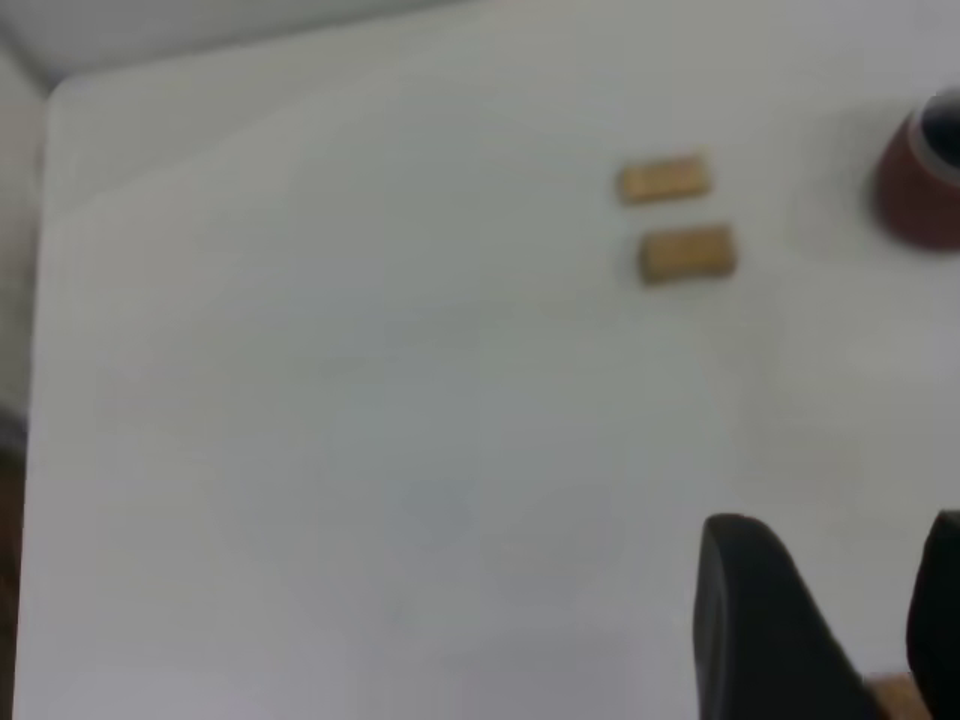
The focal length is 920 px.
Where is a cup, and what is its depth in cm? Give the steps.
Position in the image: (918, 173)
Edge pixels: (917, 110), (917, 245)
Span in pixels = 245 - 110 = 135 px
True span ≈ 9.5 cm
Depth = focal length · true span / span in pixels = 920 · 9.5 / 135 = 64.7 cm
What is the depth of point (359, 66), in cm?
75.7
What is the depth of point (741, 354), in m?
0.634
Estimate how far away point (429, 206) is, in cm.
70.3
